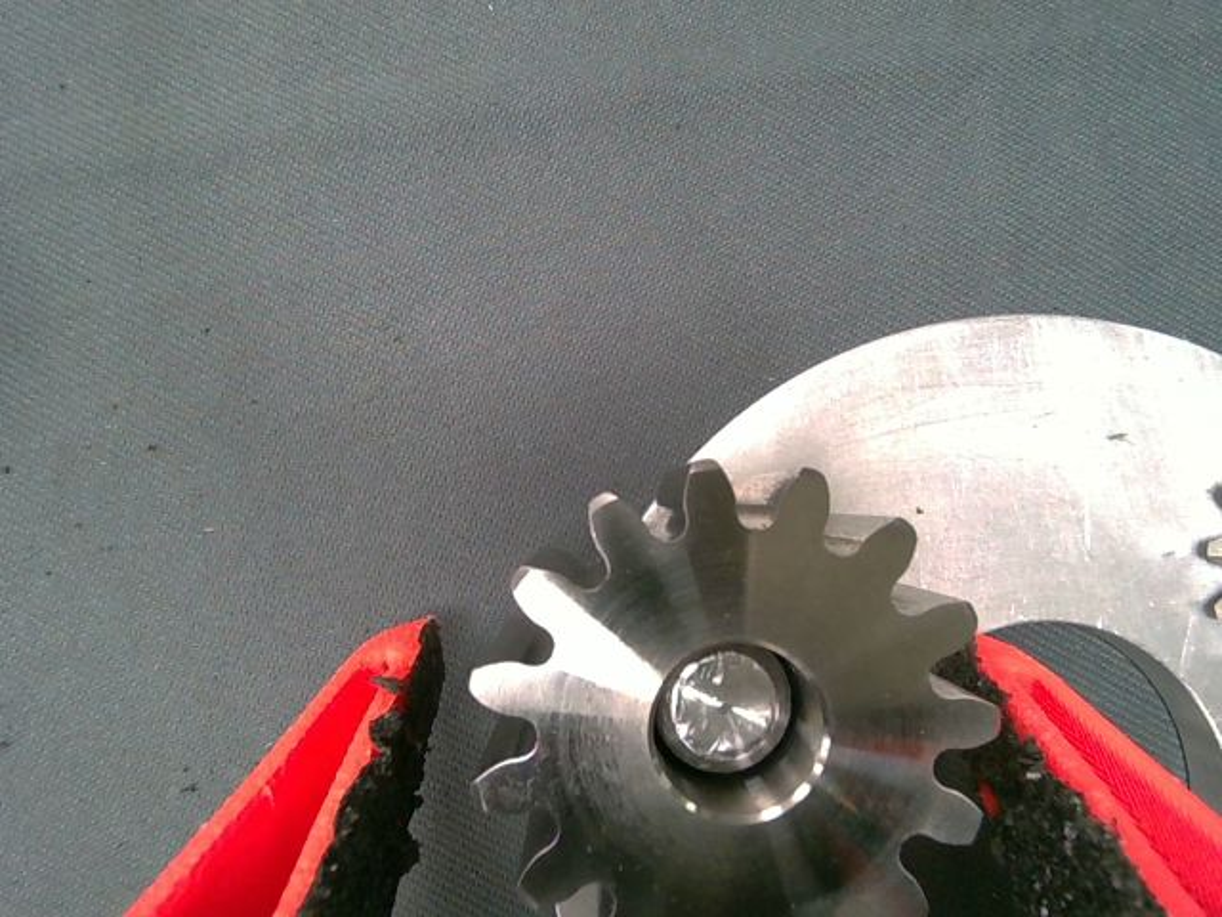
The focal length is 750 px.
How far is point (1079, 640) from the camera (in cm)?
11.1
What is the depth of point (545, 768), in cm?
7.1
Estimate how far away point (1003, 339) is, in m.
0.109
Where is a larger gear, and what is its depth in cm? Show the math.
Pixel: (791, 831)
Edges: (472, 689), (953, 689)
Apparent size = 953 − 472 = 481 px
Physical size ≈ 4.7 cm
Distance = focal length × physical size ÷ apparent size = 750 × 4.7 ÷ 481 = 7.3 cm
